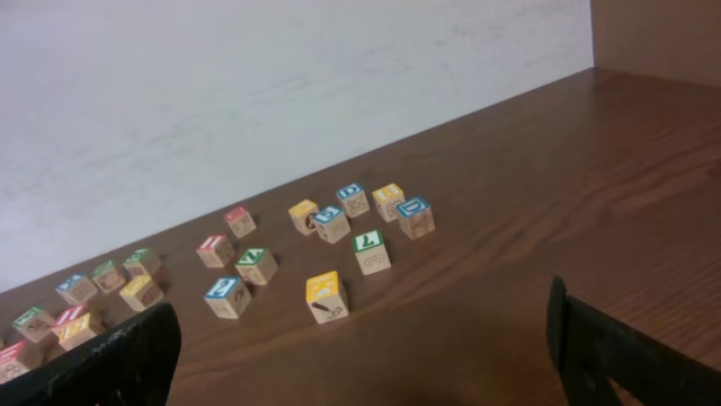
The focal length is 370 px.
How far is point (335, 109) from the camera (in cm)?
59.7
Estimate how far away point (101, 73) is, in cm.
50.4
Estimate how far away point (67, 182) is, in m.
0.553
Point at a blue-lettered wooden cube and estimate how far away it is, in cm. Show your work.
Location: (417, 223)
Opposite edges: (409, 200), (421, 235)
Apparent span = √((421 − 409)² + (235 − 200)²) = 37 px
True span ≈ 4.0 cm
Depth = focal length × true span ÷ apparent span = 370 × 4.0 ÷ 37 = 40.0 cm
